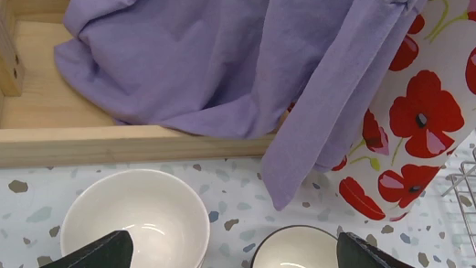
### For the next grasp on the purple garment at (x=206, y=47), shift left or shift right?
left

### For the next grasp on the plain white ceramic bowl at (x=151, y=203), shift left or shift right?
left

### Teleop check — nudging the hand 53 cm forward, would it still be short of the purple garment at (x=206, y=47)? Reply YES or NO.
NO

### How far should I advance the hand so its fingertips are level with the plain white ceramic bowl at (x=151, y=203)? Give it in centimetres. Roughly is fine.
13 cm more.

